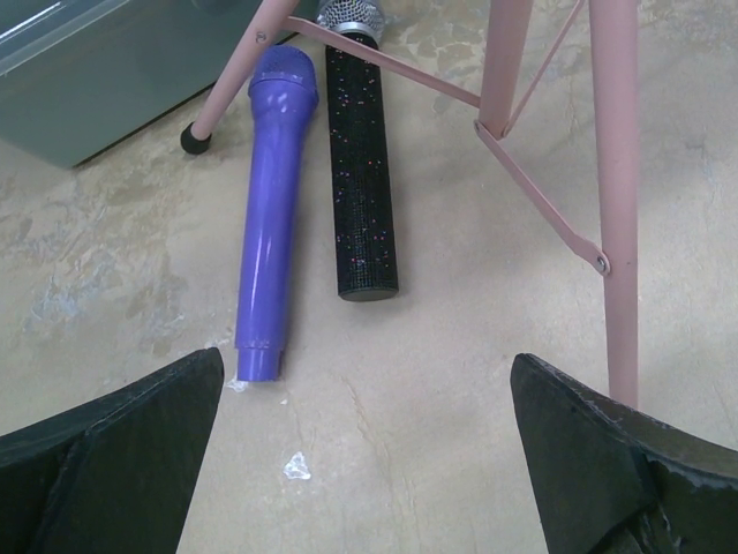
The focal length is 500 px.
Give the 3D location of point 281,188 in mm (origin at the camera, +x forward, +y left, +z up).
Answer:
(336, 58, 59)

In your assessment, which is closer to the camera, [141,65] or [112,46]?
[112,46]

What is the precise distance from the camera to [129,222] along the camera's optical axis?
1.252 ft

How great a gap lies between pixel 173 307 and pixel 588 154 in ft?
1.03

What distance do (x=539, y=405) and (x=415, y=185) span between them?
0.26 metres

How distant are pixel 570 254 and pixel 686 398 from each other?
0.368 ft

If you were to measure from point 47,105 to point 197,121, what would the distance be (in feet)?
0.30

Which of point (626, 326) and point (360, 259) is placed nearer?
point (626, 326)

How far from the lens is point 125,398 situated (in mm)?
103

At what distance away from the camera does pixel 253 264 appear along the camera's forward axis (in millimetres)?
323

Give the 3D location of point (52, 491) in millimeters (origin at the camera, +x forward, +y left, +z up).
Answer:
(75, 47, -32)

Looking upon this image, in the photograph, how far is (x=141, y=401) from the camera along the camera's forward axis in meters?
0.10

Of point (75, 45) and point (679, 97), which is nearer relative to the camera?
point (75, 45)

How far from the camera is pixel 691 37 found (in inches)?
14.03

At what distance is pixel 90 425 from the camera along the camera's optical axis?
0.292 ft

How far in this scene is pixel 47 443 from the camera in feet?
0.26

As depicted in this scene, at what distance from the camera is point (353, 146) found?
331 mm
